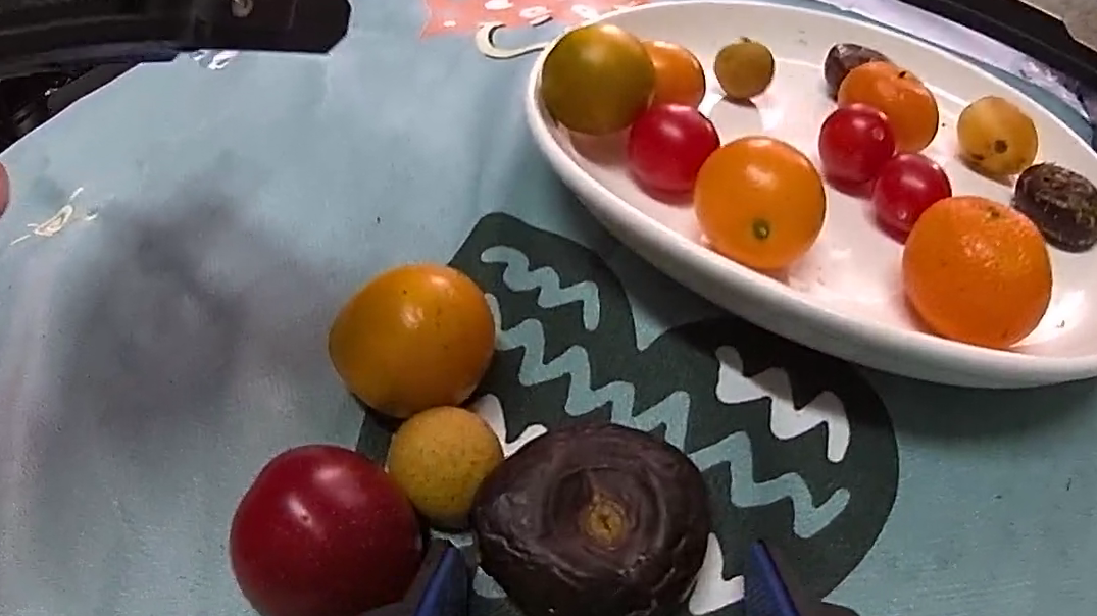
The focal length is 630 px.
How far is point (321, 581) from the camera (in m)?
0.101
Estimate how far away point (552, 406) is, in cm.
15.9
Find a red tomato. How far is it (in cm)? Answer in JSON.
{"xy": [325, 537], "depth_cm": 10.2}
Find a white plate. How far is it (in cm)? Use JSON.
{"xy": [841, 330], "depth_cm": 12.9}
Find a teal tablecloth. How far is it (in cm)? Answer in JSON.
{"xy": [1076, 524], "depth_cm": 13.5}
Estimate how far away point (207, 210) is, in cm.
20.7
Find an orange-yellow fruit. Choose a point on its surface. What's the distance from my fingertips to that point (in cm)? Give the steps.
Where the fingertips would meet: at (614, 566), depth ≈ 12.9 cm
Orange-yellow fruit: at (412, 339), depth ≈ 13.1 cm
Ahead = object depth − fingertip depth = 13.1 − 12.9 = 0.2 cm
Right of the fingertips ≈ -4.4 cm
Down from the fingertips ≈ -4.8 cm
Distance = √(ahead² + right² + down²) = √(0.2² + (-4.4)² + (-4.8)²) = 6.5 cm
